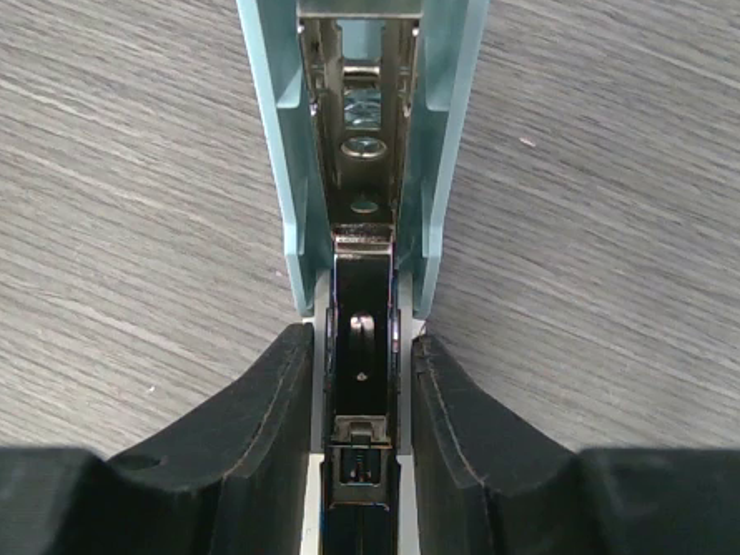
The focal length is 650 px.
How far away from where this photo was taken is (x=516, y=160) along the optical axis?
6.65 inches

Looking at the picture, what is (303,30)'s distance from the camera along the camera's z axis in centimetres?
8.8

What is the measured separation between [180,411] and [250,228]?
0.055 meters

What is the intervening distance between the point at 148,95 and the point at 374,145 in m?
0.099

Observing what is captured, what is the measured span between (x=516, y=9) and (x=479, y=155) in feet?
0.129

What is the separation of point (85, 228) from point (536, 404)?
0.134 m

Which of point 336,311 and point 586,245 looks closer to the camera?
point 336,311

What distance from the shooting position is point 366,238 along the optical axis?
128 mm

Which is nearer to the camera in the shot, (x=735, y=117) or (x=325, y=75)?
(x=325, y=75)

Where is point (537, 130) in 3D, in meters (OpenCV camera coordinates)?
(0.044, -0.038, 0.168)

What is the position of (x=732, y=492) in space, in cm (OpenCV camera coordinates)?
(1.8, 1.1, 3.3)

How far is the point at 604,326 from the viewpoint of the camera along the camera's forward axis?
16.7 centimetres

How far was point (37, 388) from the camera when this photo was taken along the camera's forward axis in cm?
18.8

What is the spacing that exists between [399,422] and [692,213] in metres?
0.094

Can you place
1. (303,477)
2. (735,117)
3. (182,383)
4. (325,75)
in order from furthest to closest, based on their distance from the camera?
(182,383)
(735,117)
(303,477)
(325,75)

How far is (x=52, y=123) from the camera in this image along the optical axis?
0.609ft

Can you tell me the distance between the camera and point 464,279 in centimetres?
17.1

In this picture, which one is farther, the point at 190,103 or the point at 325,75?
the point at 190,103

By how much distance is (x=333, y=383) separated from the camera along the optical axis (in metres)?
0.130

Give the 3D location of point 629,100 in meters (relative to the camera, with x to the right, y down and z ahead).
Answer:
(0.066, -0.045, 0.165)

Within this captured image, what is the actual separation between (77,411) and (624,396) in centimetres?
15.1

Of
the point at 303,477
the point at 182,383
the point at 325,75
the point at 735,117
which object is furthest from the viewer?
the point at 182,383

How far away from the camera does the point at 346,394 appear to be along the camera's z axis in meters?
0.130
